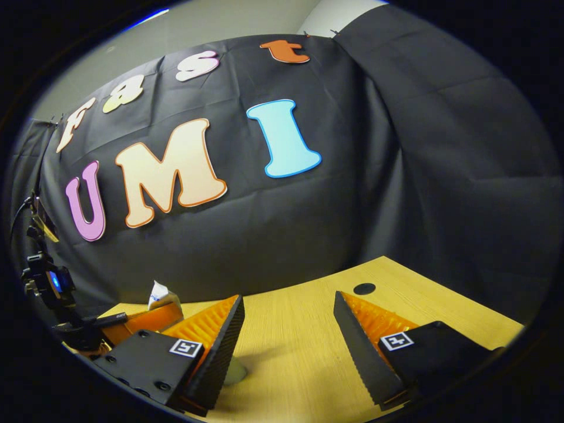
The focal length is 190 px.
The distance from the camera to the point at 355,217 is 21.1 inches.
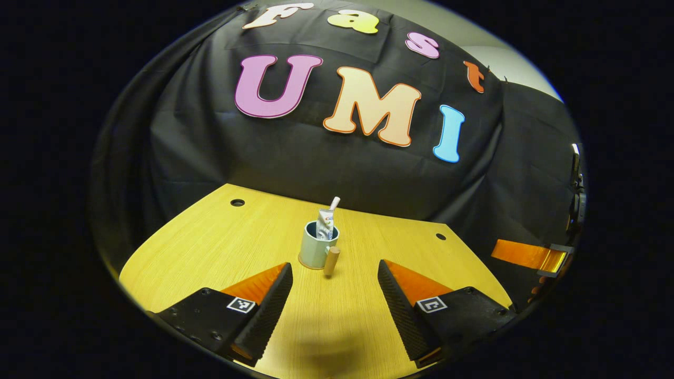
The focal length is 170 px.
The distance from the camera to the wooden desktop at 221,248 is 12.4 inches.
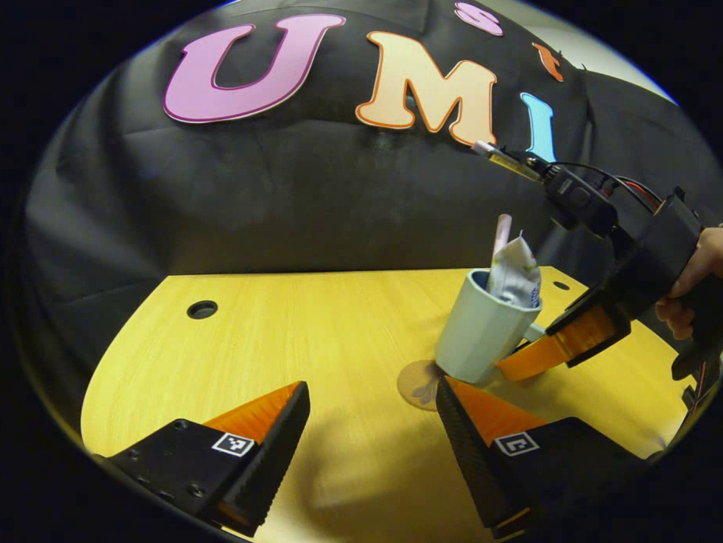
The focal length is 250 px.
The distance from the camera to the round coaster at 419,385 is 9.4 inches.
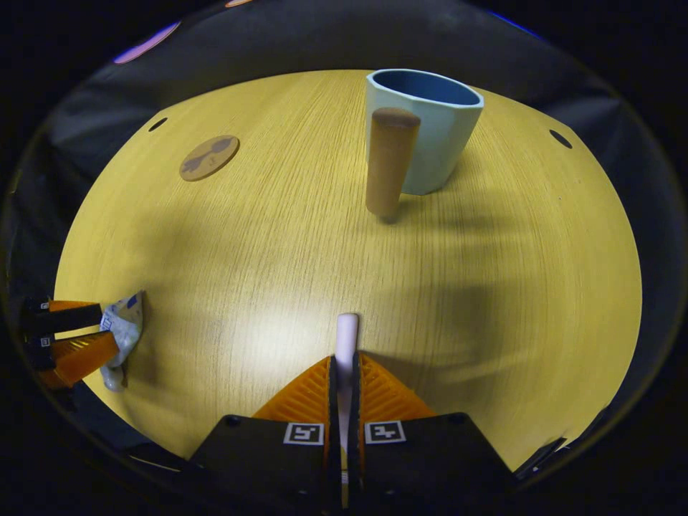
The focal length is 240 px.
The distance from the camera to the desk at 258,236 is 6.8 inches.
